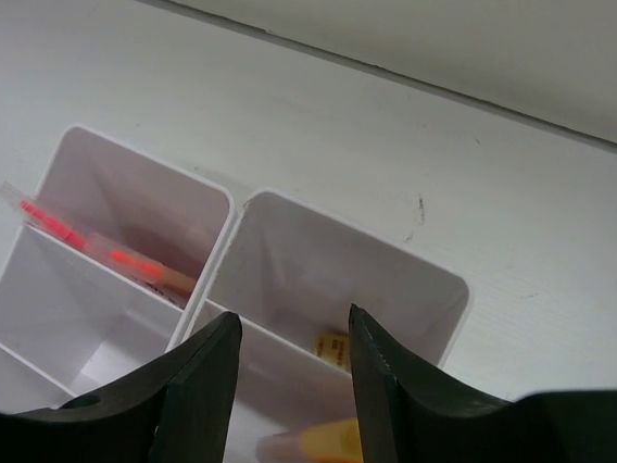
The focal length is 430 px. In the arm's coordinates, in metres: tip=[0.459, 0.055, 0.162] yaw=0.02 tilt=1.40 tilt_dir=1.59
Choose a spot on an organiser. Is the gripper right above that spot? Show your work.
Organiser: at (70, 325)
Spot straight below the gripper: (297, 348)
Error right in the image ≈ -0.137 m
Error up in the image ≈ 0.037 m
Image right, in the arm's axes = (cos(yaw), sin(yaw)) = (cos(0.02), sin(0.02)) = (1.000, 0.020)
Image up, in the arm's axes = (-sin(yaw), cos(yaw)) = (-0.020, 1.000)
Move = error right * image right + error up * image up = -0.137 * (1.000, 0.020) + 0.037 * (-0.020, 1.000) = (-0.138, 0.034) m
Target = tip + move = (0.459, 0.055) + (-0.138, 0.034) = (0.321, 0.089) m
Length of the move = sqrt((-0.138)^2 + 0.034^2) = 0.142 m
Lined up (within 0.02 m)? 0.142 >= 0.02, so no
